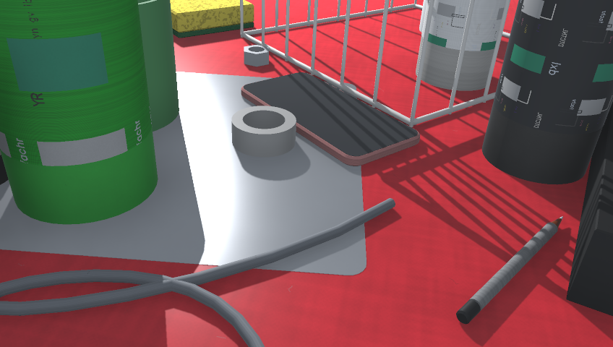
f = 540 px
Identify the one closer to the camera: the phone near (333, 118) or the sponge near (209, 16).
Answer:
The phone.
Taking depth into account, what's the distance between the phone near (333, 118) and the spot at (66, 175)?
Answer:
0.213 m.
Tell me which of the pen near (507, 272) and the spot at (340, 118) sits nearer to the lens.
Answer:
The pen near (507, 272).
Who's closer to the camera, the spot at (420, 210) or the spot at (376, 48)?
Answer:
The spot at (420, 210).
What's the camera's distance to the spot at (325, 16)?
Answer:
0.725 m.
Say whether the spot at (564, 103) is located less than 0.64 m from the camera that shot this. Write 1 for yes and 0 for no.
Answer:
1
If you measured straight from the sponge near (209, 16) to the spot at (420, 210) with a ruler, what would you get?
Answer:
0.394 m.
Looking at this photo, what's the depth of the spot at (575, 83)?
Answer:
0.342 m.
